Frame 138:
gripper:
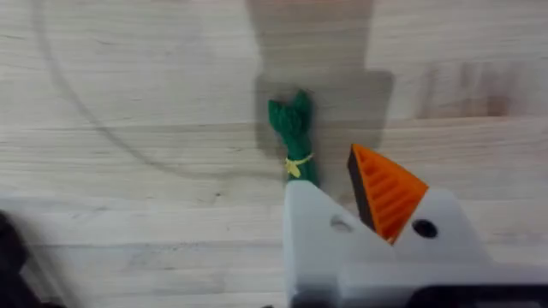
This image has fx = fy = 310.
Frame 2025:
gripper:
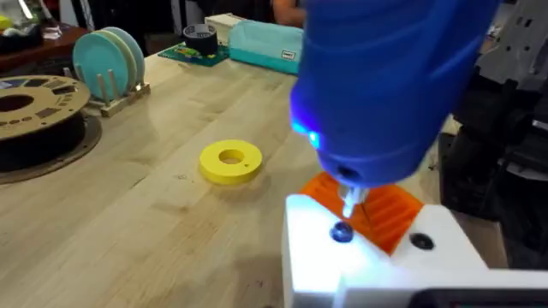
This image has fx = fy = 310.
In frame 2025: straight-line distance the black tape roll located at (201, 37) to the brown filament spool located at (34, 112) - 46.1 cm
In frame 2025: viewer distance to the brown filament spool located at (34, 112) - 42.4 cm
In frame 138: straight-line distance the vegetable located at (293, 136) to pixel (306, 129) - 1.2 cm
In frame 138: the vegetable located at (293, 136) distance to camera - 25.3 cm
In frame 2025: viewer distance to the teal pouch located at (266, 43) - 77.0 cm
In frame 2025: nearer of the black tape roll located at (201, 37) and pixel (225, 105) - Pixel (225, 105)
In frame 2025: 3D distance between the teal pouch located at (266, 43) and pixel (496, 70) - 52.9 cm
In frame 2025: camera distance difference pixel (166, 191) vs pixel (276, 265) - 8.1 cm
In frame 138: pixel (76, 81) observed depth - 25.2 cm
